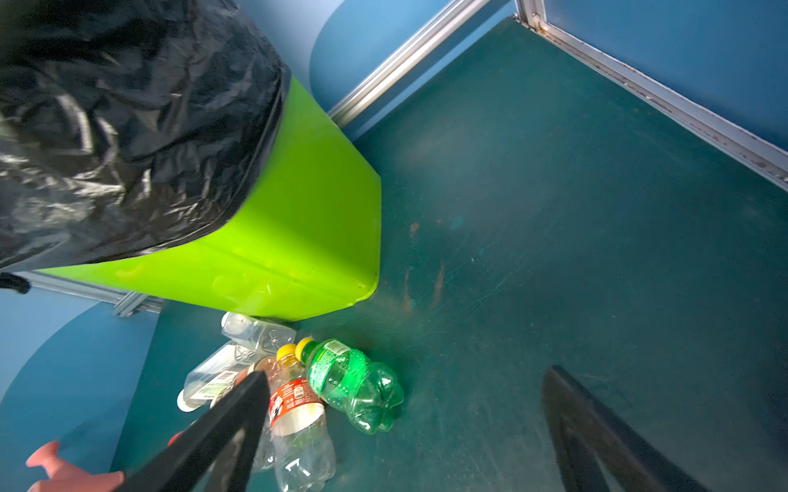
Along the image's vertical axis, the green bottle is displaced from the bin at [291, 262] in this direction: down.
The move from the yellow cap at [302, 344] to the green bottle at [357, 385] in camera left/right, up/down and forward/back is 9 cm right, 0 cm down and 9 cm back.
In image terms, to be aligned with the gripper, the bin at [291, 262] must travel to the right.
